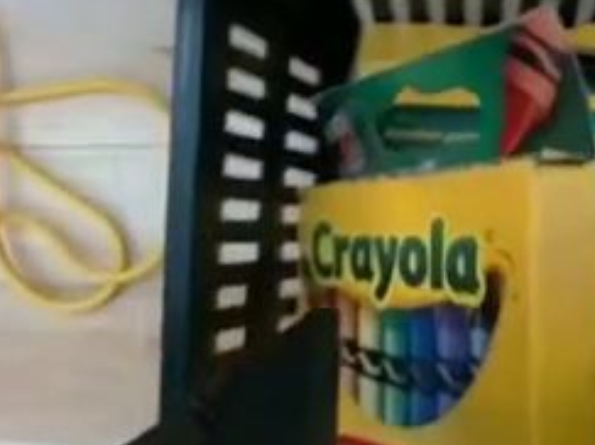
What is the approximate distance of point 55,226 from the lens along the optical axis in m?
0.182

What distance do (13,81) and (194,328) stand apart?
9.4 centimetres

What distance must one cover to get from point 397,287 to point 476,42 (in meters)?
0.047

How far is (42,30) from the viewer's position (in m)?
0.183

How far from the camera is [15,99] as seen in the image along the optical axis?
184 mm

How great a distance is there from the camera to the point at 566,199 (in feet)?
0.347

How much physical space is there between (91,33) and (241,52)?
0.066m

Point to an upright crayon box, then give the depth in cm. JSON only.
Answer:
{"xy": [454, 399], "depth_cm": 10.8}

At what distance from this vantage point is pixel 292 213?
14.4 cm

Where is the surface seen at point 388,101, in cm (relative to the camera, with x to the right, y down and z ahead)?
(1.7, -2.2, 14.3)

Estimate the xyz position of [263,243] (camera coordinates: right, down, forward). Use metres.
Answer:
(-0.005, 0.003, 0.136)

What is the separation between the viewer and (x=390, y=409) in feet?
0.382

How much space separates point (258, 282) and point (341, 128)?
0.033 meters

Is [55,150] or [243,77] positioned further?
[55,150]

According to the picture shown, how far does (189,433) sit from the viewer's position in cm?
7.2

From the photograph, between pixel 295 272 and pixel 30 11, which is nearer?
pixel 295 272

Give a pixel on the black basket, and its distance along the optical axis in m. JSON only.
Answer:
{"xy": [221, 179], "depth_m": 0.124}

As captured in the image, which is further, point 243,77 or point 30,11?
point 30,11

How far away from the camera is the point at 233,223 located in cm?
12.8
